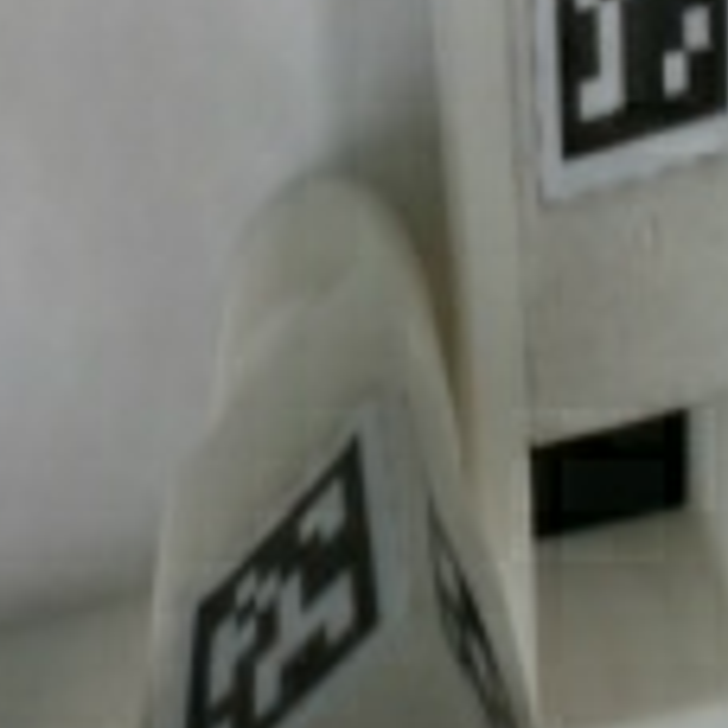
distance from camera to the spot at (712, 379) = 132 millimetres.
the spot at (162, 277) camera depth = 151 millimetres.
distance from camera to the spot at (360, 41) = 145 millimetres.
